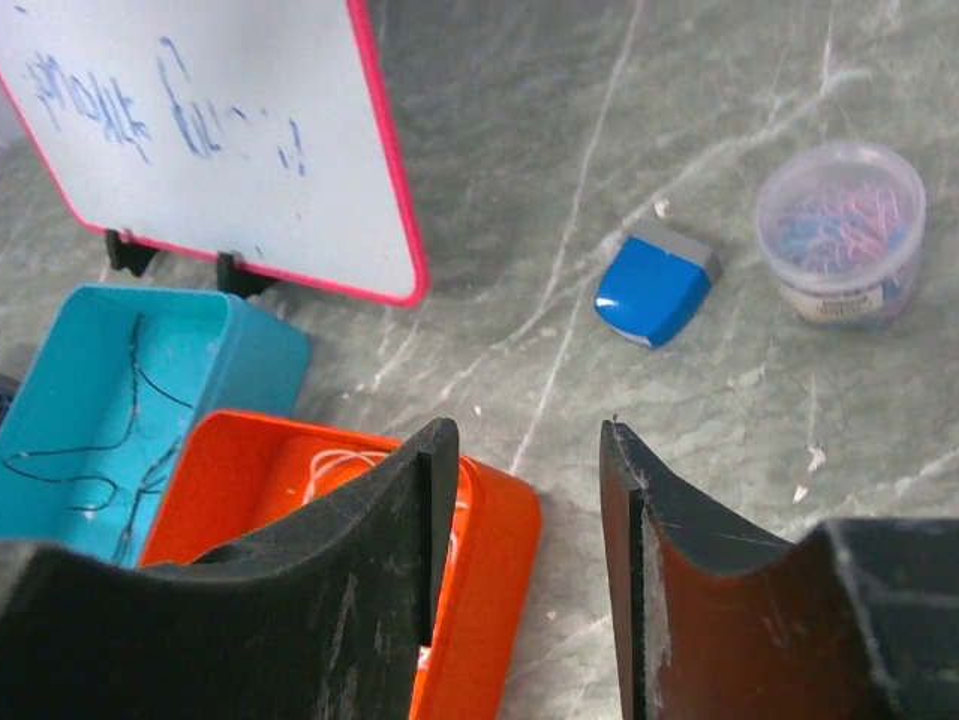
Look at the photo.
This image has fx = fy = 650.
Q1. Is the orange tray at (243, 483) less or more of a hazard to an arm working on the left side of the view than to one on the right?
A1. More

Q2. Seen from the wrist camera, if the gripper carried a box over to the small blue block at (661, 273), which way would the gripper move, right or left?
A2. Right

